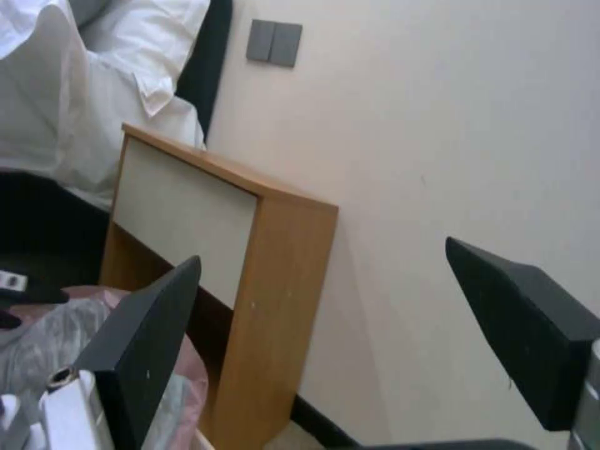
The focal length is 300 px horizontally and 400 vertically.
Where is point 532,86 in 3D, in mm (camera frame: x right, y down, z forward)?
(449, -201, 578)

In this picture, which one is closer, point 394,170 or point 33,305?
point 33,305

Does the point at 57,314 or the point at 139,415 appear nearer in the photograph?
the point at 139,415

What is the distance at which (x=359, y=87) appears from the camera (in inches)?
29.23

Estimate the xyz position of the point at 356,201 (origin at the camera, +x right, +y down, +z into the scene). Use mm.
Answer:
(137, -44, 741)

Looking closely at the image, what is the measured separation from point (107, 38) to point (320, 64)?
54.5cm

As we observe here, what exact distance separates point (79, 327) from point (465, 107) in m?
0.713

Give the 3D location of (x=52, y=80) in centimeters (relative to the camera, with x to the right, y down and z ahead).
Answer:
(-39.5, -17.3, 48.0)

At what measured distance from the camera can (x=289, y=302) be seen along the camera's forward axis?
2.104ft

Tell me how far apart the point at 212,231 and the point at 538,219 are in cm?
60.5

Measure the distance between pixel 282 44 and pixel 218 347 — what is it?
651 millimetres

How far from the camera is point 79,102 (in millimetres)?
535

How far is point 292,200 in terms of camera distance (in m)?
0.553

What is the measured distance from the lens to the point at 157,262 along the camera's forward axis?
0.779 m

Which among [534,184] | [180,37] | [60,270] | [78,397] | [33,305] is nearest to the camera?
[78,397]

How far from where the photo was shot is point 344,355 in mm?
747

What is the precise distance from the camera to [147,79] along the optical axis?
755 mm

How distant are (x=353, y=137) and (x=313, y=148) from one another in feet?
0.358

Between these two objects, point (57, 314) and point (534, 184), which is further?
point (534, 184)

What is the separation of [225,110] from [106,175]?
378 mm

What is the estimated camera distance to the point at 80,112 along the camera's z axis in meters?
0.552

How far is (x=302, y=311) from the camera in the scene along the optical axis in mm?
705

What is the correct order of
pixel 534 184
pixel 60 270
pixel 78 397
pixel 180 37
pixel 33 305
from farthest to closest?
pixel 180 37 > pixel 60 270 > pixel 534 184 > pixel 33 305 > pixel 78 397
